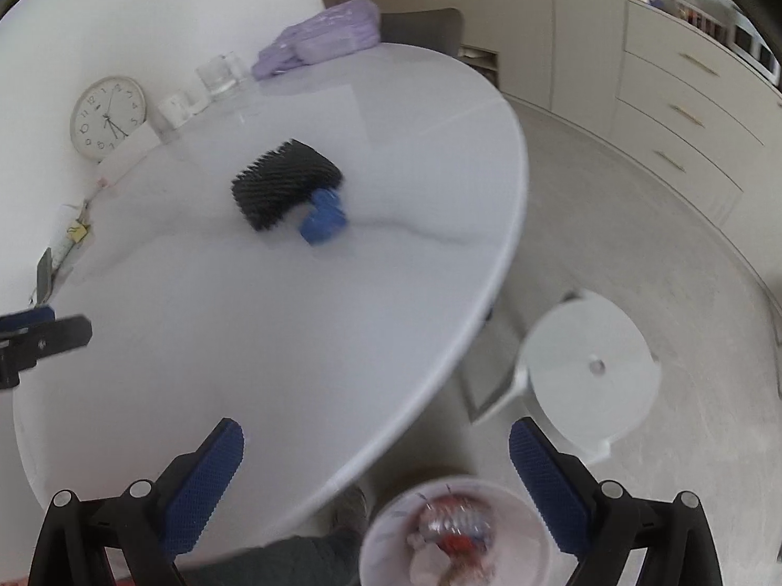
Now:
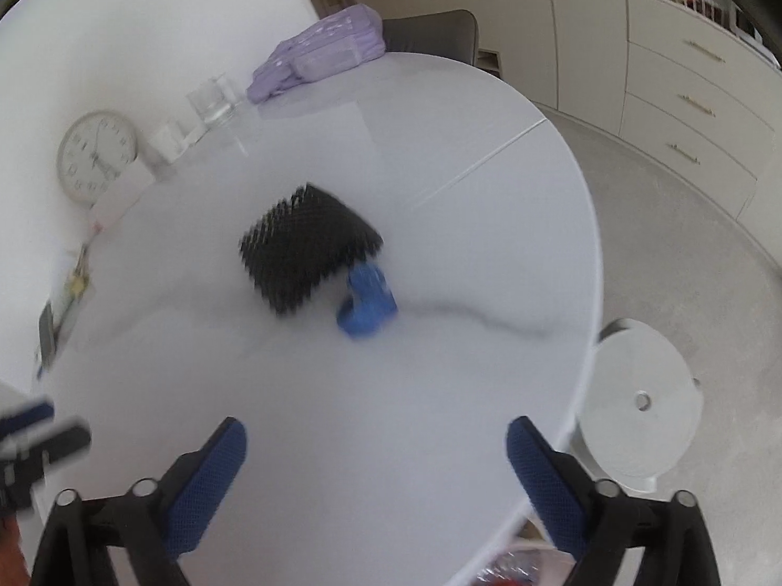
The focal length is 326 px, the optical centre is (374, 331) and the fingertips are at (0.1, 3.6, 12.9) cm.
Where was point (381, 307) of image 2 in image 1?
[334, 221]
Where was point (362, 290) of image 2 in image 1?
[319, 204]
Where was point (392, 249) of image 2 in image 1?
[352, 185]
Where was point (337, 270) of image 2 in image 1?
[305, 198]
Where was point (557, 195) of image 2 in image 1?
[494, 150]
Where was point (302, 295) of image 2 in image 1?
[276, 217]
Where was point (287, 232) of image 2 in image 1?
[270, 170]
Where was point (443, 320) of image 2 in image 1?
[382, 231]
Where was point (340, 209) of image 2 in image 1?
[313, 155]
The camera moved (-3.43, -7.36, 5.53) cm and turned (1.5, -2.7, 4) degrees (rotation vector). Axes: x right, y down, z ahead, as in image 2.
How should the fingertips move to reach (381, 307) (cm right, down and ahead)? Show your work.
Same point in image 1: (334, 221)
Lens distortion: too large to triangulate
Depth ≈ 21.5 cm
Right of the camera = (x - centre x) · depth / focal length = (381 - 374) · 21.5 / 326 = 0.5 cm
Down from the camera = (y - centre y) · depth / focal length = (307 - 331) · 21.5 / 326 = -1.6 cm
Offset = (right, down, depth) - fingertips = (0.5, -1.6, 21.5) - (0.1, 3.6, 12.9) = (0.4, -5.2, 8.6) cm
Between the fingers? no
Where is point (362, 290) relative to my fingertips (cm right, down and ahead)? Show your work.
Same point in image 1: (319, 204)
Lens distortion: too large to triangulate
Depth ≈ 21.6 cm
Right of the camera = (x - centre x) · depth / focal length = (362 - 374) · 21.6 / 326 = -0.8 cm
Down from the camera = (y - centre y) · depth / focal length = (290 - 331) · 21.6 / 326 = -2.7 cm
Offset = (right, down, depth) - fingertips = (-0.8, -2.7, 21.6) - (0.1, 3.6, 12.9) = (-0.9, -6.3, 8.7) cm
Between the fingers? no
